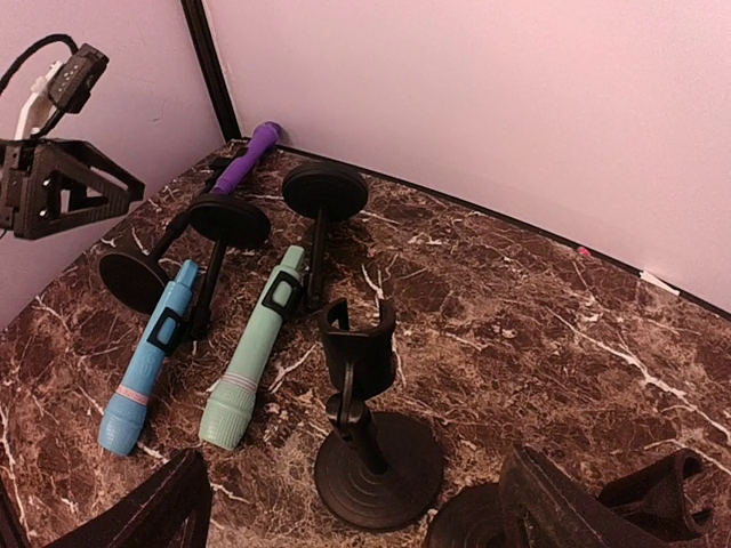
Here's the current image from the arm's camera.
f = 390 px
forward TCP travel left to the green microphone at column 230, row 408:
183 millimeters
the green microphone at column 230, row 408 side relative to gripper (left/right):
left
